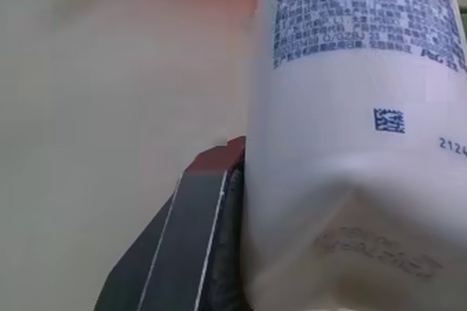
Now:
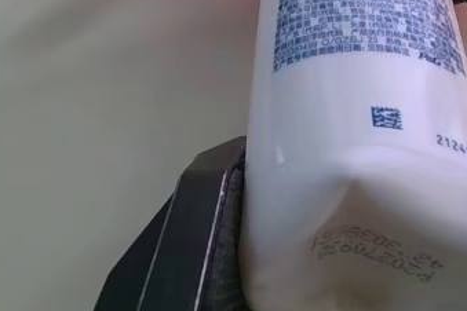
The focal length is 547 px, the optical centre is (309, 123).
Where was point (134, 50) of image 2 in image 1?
[66, 59]
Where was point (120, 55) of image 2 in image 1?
[56, 64]
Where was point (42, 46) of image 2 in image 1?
out of view
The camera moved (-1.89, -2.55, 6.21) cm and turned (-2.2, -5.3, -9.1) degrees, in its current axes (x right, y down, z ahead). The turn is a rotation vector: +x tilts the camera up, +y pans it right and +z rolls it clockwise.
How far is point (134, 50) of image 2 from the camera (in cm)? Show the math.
Same point in image 1: (66, 59)
Lens distortion: small
Without the rotation = (66, 59) rotated by (2.2, 5.3, 9.1) degrees = (137, 8)
Disparity in y = 8 - 50 = -42 px
Pixels from centre = 8 - 123 = -115 px
Depth = (focal length * move down - pixels from centre * move ahead) / disparity = (547 * (-2.55) - (-115) * 6.21) / (-42) = (-1394.85 - (-714.15)) / (-42) = -680.7 / (-42) = 16.2 cm
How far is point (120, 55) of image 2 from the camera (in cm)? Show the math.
Same point in image 1: (56, 64)
Lens distortion: small
Without the rotation = (56, 64) rotated by (2.2, 5.3, 9.1) degrees = (127, 11)
Disparity in y = 11 - 55 = -44 px
Pixels from centre = 11 - 123 = -112 px
Depth = (focal length * move down - pixels from centre * move ahead) / disparity = (547 * (-2.55) - (-112) * 6.21) / (-44) = (-1394.85 - (-695.52)) / (-44) = -699.33 / (-44) = 15.9 cm
